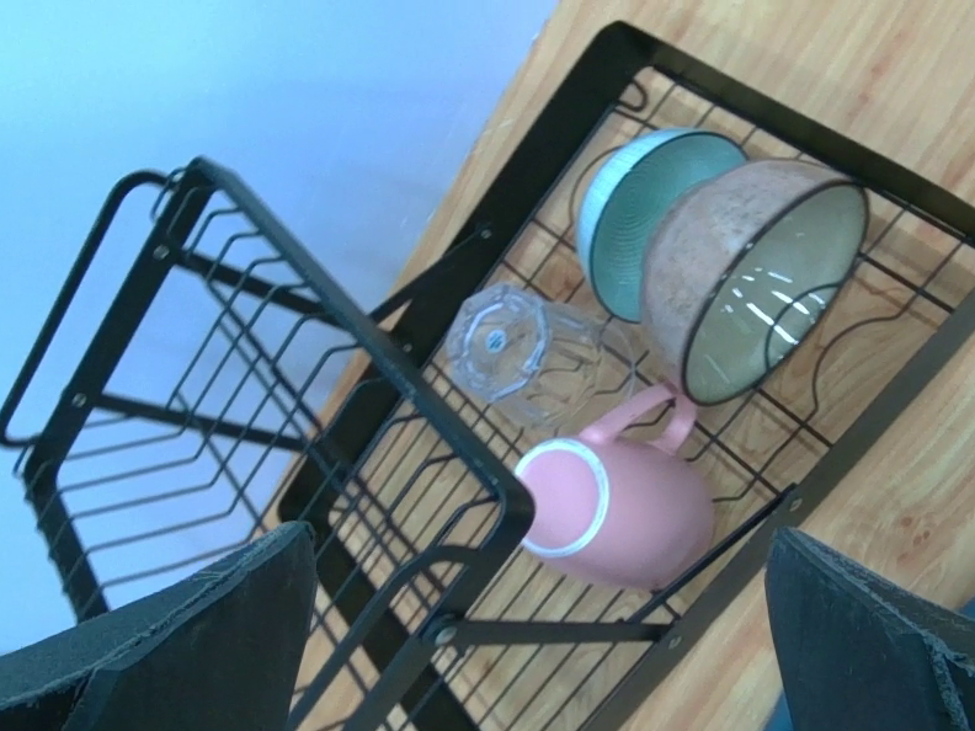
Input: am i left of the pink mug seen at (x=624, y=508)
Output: yep
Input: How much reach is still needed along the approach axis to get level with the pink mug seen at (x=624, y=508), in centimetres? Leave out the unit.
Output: 13.6
